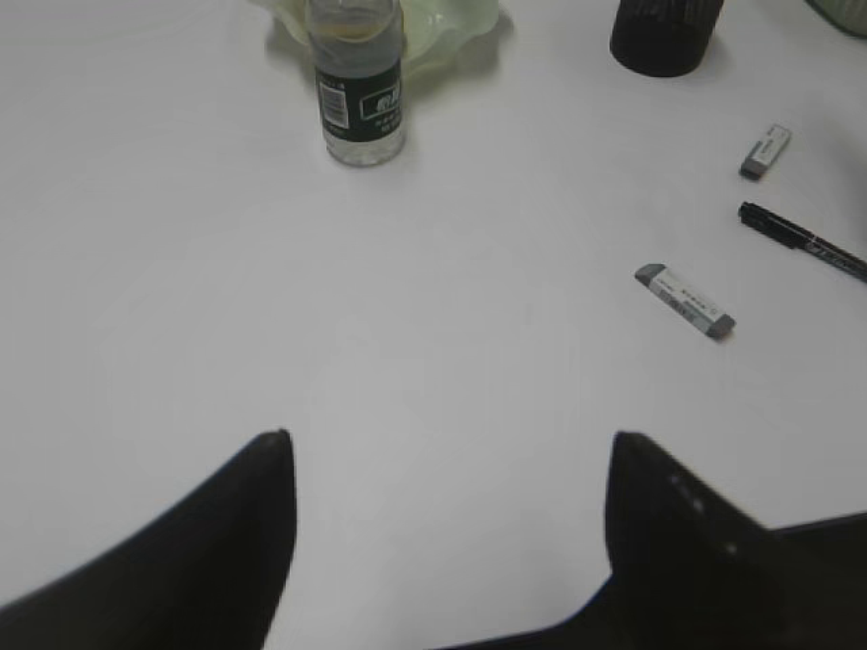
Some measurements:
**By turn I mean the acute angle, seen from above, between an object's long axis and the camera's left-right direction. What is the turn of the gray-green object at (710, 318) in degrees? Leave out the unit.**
51

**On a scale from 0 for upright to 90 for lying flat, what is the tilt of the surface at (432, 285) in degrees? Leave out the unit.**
90

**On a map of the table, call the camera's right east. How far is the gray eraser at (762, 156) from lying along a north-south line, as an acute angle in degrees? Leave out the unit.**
39

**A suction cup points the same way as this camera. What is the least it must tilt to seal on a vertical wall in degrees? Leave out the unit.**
57

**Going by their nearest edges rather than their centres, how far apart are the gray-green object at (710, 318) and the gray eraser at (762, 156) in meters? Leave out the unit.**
0.12

